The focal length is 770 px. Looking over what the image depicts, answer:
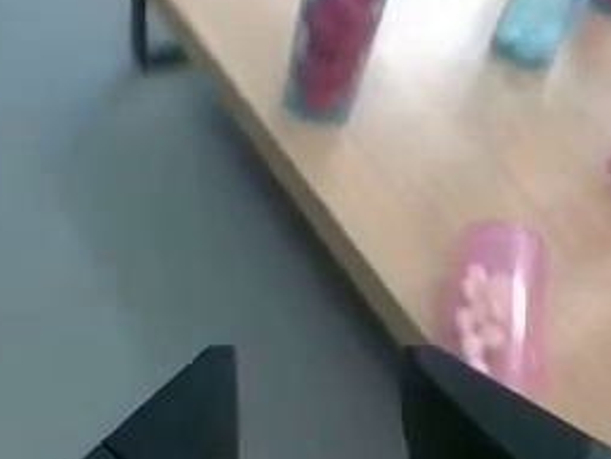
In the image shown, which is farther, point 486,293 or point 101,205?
point 101,205

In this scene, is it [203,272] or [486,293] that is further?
[203,272]

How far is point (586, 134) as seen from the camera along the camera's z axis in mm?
249

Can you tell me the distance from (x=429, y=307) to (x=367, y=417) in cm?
4.8

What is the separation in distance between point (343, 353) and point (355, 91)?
0.079 meters

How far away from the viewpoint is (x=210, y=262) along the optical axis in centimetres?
25.2

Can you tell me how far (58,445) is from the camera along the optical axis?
0.205 m

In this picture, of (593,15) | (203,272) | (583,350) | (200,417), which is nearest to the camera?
(200,417)

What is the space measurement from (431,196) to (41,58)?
16.5 centimetres

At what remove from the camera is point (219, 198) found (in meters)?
0.269

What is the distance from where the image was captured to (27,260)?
240 mm

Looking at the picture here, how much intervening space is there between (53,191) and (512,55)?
0.526 feet

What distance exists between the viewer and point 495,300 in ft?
0.646

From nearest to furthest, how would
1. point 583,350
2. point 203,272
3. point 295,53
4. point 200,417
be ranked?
point 200,417 < point 583,350 < point 295,53 < point 203,272

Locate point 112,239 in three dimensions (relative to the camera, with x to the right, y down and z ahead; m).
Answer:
(-0.063, 0.003, 0.251)

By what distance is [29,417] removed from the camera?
20.9 cm

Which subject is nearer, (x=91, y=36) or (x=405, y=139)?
(x=405, y=139)

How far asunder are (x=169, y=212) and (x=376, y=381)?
0.292 feet

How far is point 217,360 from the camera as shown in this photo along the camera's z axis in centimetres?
10.0

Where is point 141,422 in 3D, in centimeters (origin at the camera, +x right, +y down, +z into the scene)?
(-1.7, 2.0, 8.0)

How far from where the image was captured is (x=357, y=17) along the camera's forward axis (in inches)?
8.00

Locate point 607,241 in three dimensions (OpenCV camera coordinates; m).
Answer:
(0.084, 0.004, 0.221)

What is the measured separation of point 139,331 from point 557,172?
5.28 inches
